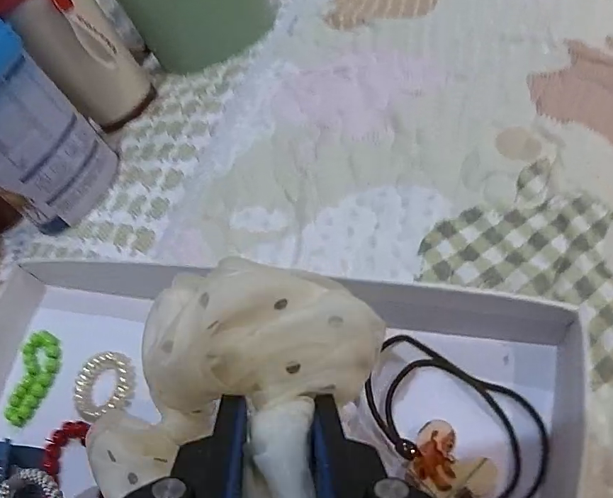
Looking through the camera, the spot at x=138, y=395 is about 20.4 centimetres away.
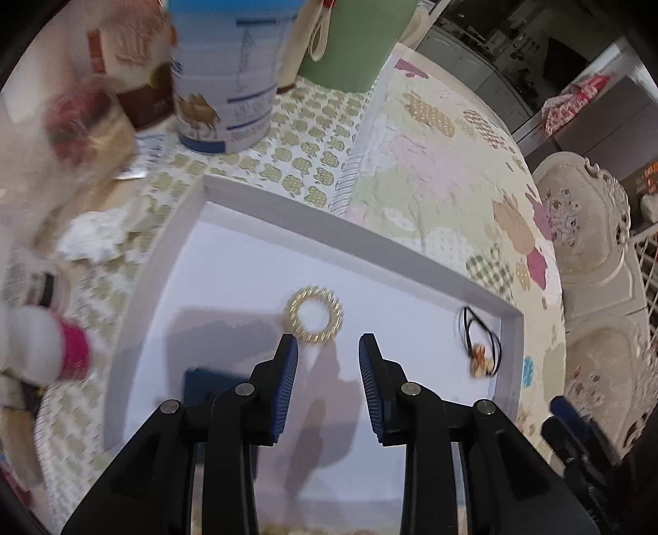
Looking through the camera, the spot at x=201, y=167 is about 19.0 centimetres away.
